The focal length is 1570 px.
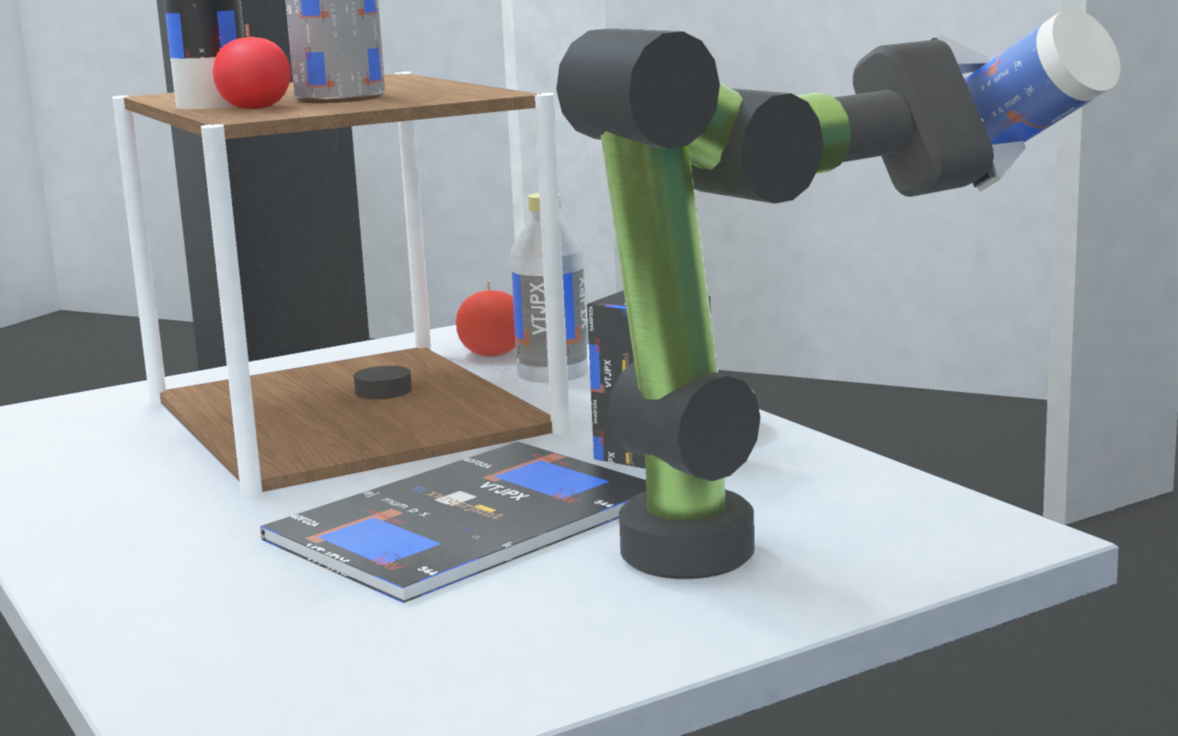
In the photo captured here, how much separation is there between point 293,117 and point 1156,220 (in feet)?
7.68

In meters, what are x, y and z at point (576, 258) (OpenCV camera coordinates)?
(-0.012, -0.101, 1.457)

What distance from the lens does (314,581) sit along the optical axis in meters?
1.04

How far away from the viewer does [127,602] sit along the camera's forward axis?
1019 mm

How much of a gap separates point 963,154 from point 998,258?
2.95 metres

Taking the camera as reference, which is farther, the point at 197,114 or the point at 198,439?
the point at 198,439

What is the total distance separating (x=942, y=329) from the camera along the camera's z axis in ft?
13.23

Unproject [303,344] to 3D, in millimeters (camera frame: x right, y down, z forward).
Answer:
(-597, -49, 3274)

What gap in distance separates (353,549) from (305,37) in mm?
433

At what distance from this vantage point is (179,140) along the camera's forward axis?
10.634 ft

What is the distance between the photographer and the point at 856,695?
248.8 centimetres

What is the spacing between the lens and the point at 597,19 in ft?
9.23

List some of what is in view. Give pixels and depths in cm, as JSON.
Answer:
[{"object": "bottle", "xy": [534, 301], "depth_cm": 145.5}]

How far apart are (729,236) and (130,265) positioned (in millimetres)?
2173

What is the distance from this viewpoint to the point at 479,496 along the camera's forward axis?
1150 millimetres

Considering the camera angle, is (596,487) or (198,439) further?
(198,439)

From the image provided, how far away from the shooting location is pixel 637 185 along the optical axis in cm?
95.1

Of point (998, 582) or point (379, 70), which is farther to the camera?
point (379, 70)
